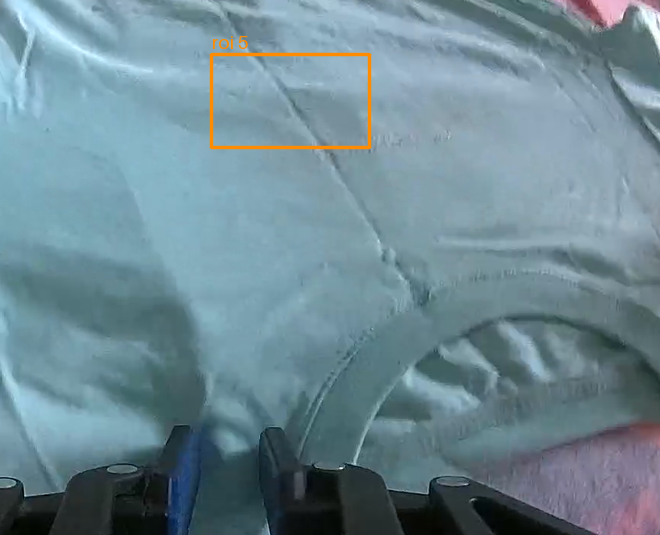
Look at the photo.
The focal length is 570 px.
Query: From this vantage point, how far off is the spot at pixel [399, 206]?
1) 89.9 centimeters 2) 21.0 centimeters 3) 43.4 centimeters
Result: 2
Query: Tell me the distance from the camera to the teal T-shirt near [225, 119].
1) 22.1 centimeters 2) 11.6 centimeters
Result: 1
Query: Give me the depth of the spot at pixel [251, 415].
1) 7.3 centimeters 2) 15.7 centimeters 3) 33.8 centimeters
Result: 2
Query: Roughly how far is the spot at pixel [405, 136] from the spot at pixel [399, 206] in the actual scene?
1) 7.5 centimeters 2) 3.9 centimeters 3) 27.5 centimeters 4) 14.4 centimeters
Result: 2
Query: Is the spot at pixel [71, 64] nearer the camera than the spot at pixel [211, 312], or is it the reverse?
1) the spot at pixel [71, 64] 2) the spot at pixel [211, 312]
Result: 2
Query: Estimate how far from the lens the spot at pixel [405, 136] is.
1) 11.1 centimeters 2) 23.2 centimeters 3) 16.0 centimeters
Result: 2
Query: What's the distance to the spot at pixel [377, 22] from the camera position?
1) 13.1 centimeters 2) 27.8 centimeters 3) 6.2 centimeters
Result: 2
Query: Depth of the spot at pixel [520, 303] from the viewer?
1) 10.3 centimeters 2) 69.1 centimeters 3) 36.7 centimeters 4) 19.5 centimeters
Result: 4
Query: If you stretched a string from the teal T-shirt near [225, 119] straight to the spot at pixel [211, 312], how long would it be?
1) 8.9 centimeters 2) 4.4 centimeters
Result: 1
